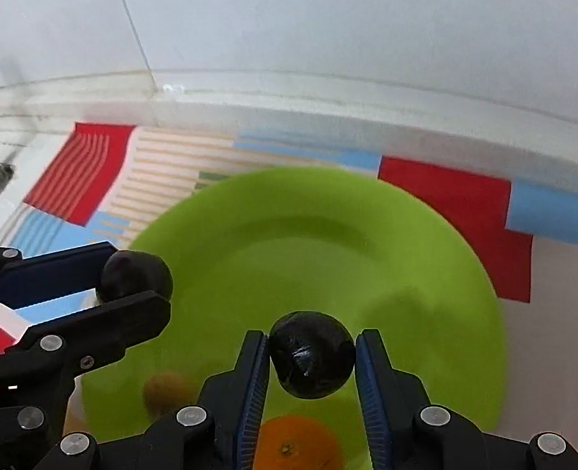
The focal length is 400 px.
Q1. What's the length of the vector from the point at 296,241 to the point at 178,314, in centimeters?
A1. 8.0 cm

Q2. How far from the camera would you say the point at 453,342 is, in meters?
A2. 0.172 m

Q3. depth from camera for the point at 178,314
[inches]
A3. 8.4 in

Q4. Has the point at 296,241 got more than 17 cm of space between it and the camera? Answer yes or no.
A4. Yes

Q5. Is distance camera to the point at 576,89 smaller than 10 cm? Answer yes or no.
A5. No

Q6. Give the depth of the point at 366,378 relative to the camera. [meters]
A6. 0.093 m

